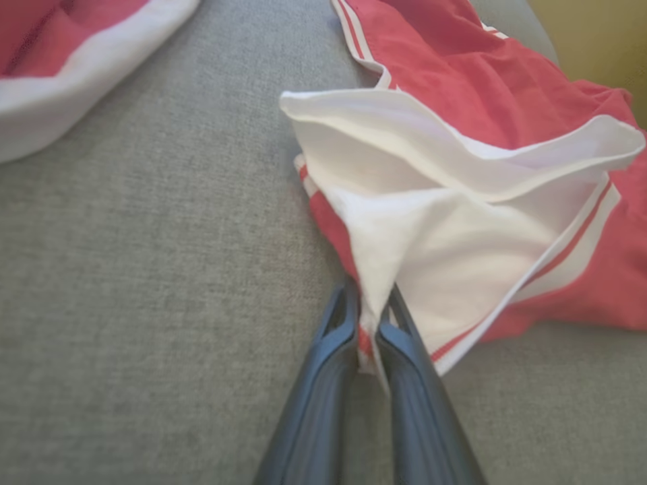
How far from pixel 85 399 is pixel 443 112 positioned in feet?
0.585

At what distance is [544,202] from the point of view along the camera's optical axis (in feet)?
0.370

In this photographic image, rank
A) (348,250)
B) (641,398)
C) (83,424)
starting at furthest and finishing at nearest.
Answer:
(641,398) → (348,250) → (83,424)

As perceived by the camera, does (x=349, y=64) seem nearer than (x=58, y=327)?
No

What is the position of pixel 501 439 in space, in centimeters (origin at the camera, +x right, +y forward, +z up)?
(6.1, 10.2, -6.8)

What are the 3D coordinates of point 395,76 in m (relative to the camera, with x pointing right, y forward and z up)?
(0.038, 0.172, 0.088)

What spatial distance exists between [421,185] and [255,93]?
7.7cm

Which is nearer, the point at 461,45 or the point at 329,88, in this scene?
the point at 329,88

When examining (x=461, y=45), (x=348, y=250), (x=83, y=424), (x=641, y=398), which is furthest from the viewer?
(x=461, y=45)

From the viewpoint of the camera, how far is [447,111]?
0.548 ft

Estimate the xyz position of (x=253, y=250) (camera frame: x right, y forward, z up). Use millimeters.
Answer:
(-21, 105, -2)

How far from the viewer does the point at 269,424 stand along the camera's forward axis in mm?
85

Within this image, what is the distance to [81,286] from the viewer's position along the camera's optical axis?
86mm

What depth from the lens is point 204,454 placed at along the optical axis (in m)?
0.079

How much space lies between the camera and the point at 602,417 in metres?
0.118

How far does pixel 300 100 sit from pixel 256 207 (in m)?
0.038

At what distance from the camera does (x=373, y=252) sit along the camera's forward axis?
8.9 cm

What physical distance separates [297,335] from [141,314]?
0.132ft

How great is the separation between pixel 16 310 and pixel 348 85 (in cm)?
14.8

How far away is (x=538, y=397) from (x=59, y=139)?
18.1 centimetres

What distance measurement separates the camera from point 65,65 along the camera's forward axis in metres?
0.103

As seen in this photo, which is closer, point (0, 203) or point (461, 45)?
point (0, 203)

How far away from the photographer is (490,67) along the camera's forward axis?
0.627 feet
